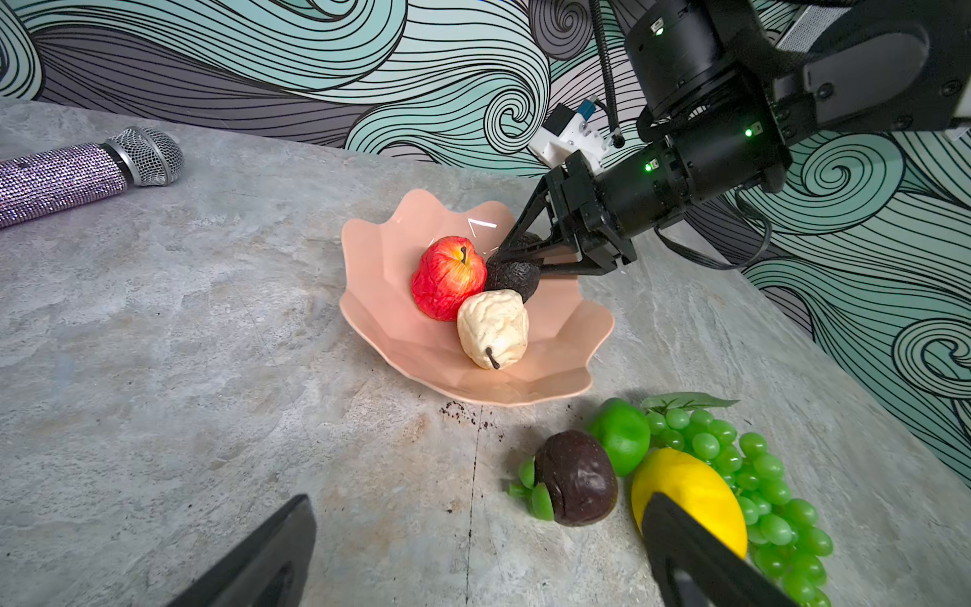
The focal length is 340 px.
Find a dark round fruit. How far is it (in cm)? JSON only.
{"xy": [574, 469], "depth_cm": 22.4}
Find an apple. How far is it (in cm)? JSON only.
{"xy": [450, 274], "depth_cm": 29.8}
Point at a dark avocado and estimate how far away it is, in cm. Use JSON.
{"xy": [507, 274], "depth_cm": 32.5}
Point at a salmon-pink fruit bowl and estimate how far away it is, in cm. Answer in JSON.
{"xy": [571, 323], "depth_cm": 34.4}
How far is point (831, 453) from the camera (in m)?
0.397
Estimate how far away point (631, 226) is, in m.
0.270
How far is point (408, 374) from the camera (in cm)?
23.7
